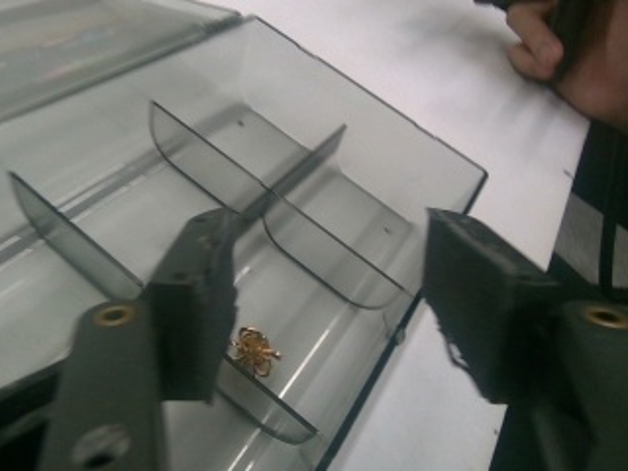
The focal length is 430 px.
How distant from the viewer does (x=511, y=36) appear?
40.9 centimetres

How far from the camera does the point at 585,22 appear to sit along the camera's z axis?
12.69 inches

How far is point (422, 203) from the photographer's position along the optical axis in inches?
7.77

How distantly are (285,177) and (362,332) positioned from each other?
0.07 m

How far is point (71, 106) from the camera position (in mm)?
130

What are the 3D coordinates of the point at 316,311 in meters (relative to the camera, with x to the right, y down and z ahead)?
(0.001, 0.028, 0.160)

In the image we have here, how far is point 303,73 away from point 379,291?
4.00 inches

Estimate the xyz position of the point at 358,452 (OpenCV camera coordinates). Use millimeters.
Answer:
(14, 70, 138)

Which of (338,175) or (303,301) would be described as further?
(338,175)

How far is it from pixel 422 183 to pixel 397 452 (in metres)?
0.11

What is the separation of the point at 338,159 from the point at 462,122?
11.9 centimetres

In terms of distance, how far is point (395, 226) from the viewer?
0.664 feet

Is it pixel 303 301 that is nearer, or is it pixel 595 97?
pixel 303 301

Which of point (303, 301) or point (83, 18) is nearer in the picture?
point (303, 301)

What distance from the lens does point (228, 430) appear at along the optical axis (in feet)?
0.41

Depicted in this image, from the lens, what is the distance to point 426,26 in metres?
0.36

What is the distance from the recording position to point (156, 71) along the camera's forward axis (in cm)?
15.3
